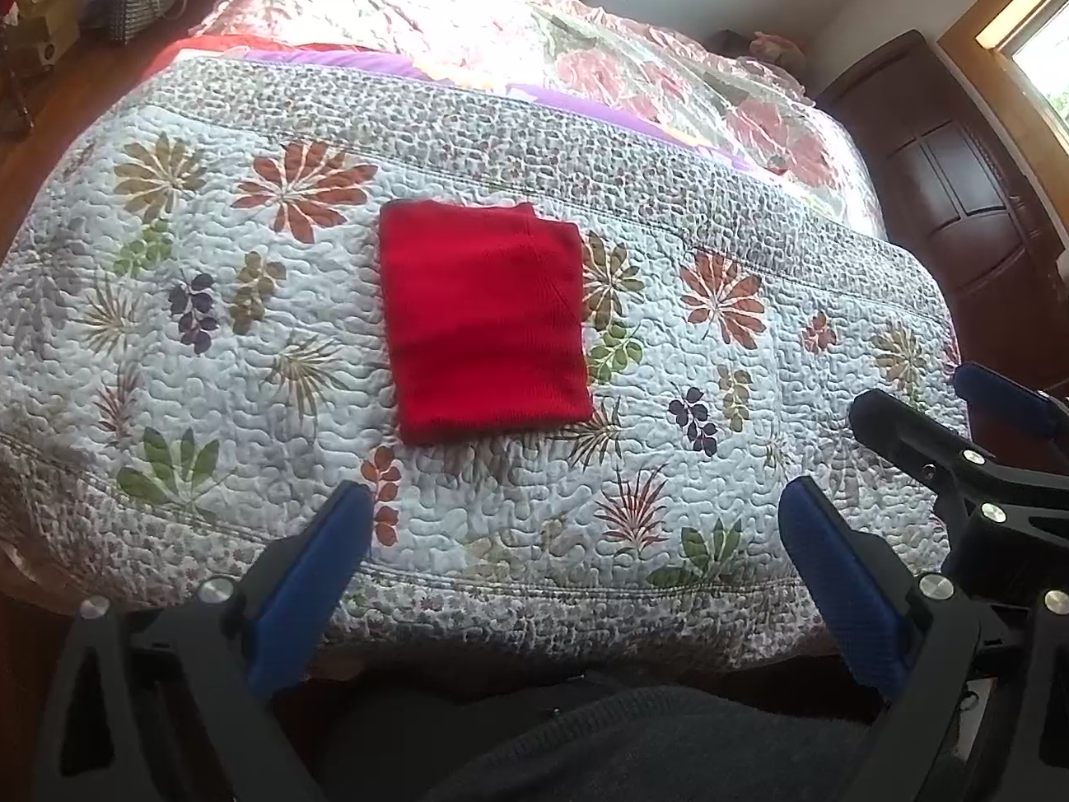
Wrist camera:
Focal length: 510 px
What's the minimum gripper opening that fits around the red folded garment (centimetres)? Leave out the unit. 23.0
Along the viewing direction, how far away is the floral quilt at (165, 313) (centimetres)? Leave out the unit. 41.3
